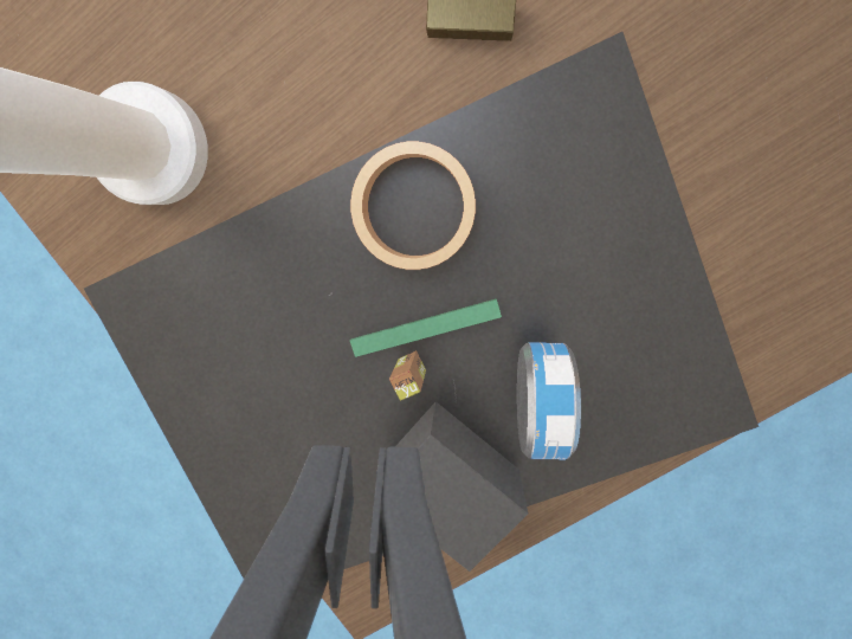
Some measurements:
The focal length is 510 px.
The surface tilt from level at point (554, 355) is 68 deg.
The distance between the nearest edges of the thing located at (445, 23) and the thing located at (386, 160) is 0.077m.
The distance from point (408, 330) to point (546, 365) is 0.119m.
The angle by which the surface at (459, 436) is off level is 90 deg.
